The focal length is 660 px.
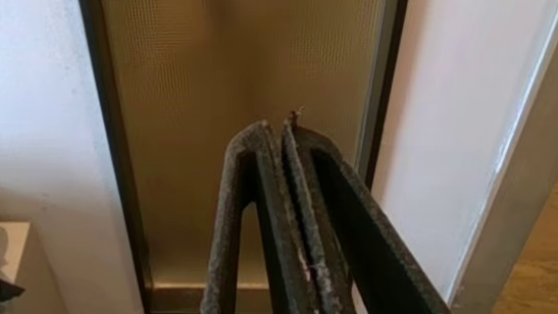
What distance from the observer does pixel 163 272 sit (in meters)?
0.851

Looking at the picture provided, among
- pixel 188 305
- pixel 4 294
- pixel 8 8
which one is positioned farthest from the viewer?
pixel 188 305

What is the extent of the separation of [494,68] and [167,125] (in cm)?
30.5

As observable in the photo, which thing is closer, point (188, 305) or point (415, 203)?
point (415, 203)

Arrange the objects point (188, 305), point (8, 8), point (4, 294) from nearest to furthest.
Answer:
point (8, 8) < point (4, 294) < point (188, 305)

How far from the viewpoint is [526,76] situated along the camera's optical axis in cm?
56.5

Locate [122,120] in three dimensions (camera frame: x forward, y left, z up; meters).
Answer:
(0.654, 0.159, 0.037)

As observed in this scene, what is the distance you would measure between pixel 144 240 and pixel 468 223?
1.224ft

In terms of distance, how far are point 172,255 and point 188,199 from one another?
0.116m

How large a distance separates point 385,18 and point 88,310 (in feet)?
2.013

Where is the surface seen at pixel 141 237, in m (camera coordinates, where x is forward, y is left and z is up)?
(0.782, 0.168, -0.097)

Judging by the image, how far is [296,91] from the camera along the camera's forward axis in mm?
622

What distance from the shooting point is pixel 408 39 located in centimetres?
55.1

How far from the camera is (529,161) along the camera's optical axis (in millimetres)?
605

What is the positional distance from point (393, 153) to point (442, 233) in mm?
137

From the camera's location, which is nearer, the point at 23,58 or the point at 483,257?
the point at 23,58

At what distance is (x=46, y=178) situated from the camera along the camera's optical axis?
0.711 meters

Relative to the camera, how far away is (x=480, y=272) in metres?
0.733

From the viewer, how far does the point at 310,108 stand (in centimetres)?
63.5

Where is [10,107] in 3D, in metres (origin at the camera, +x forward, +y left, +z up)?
(0.638, 0.272, 0.050)

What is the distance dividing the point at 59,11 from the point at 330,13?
9.23 inches

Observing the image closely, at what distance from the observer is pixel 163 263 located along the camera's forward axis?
2.738 feet
